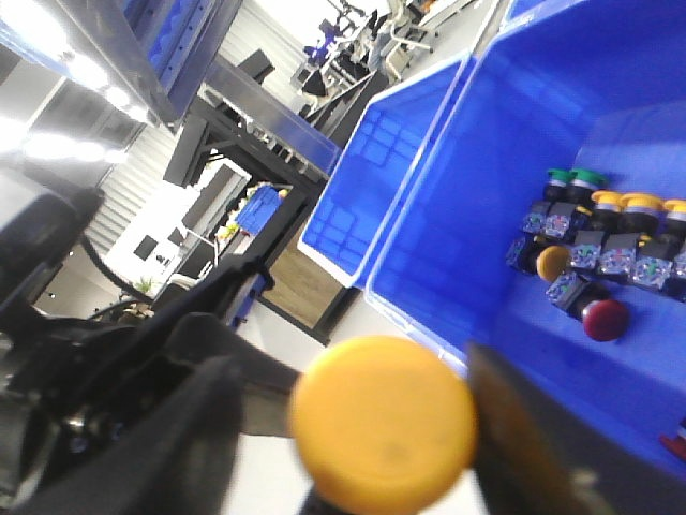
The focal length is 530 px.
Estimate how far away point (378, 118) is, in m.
0.987
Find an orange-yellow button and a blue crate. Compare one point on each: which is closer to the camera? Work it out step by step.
Orange-yellow button: pixel (382, 417), depth ≈ 10.5 cm
Blue crate: pixel (360, 203), depth ≈ 99.9 cm
Comparison: 10.5 < 99.9
Answer: orange-yellow button
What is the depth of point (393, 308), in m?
0.485
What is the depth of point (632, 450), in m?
0.380
